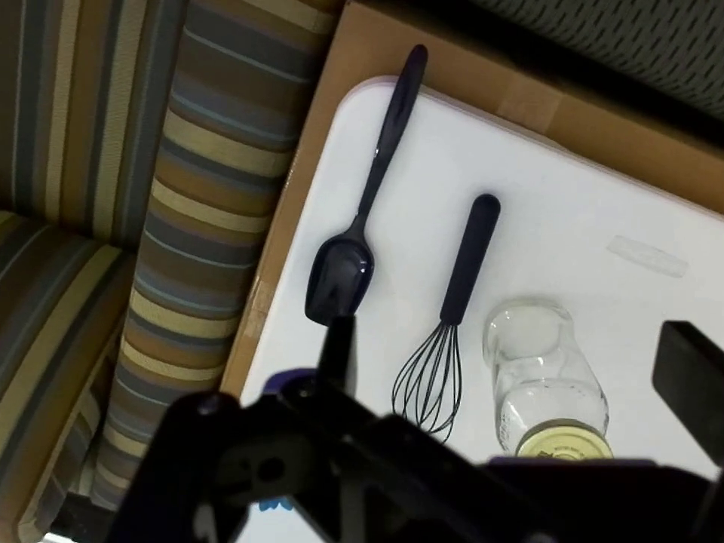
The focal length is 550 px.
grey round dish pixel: can't see any grey round dish
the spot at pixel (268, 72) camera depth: 522mm
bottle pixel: (547, 377)
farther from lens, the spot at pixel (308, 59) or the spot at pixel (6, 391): the spot at pixel (6, 391)
